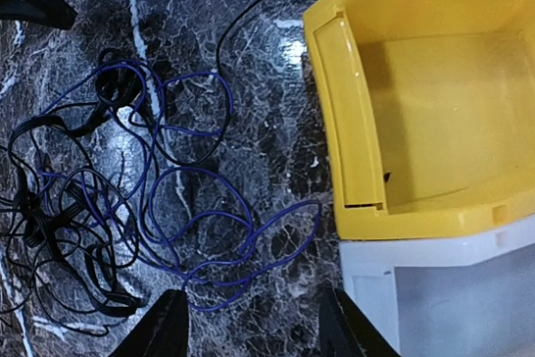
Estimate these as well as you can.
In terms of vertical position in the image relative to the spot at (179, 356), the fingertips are further up.
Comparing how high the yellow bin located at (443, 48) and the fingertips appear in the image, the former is higher.
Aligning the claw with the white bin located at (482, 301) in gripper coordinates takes 0.143 m right and 0.074 m down.
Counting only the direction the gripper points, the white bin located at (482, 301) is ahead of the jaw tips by 0.036 m.
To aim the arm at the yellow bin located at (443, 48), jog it 0.122 m right and 0.056 m up.
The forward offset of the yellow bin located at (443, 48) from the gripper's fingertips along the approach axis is 0.132 m.
